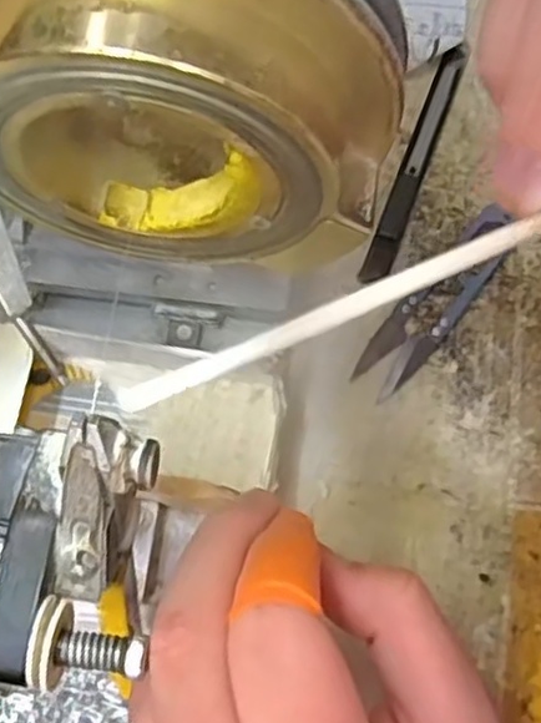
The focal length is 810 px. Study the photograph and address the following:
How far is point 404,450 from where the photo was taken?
0.321 m

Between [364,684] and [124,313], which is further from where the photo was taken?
[124,313]

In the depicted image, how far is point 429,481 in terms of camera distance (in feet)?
1.044

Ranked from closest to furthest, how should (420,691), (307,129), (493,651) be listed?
1. (307,129)
2. (420,691)
3. (493,651)

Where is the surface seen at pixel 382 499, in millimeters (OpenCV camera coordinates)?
(42, 52, 314)

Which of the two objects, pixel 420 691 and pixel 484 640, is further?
pixel 484 640

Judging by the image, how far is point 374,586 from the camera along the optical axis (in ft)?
0.684

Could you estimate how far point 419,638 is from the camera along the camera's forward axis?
0.672 ft

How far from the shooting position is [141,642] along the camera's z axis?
0.179m

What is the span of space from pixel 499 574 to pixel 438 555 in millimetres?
24

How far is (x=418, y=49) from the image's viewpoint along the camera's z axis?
37.8 cm

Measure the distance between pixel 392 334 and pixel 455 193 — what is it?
2.91 inches

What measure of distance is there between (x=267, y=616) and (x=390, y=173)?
0.778ft

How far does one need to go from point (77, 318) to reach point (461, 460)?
0.160 metres

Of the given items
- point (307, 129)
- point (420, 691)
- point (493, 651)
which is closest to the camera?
point (307, 129)

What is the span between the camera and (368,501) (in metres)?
0.314

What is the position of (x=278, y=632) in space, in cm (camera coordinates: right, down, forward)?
(0.2, 5.6, 17.0)

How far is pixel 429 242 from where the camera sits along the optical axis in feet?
1.145

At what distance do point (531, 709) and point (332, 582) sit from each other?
0.431 feet

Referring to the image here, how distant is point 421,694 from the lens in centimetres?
20.2

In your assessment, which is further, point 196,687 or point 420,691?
point 420,691

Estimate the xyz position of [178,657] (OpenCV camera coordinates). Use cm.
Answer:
(-2.0, 6.3, 17.5)
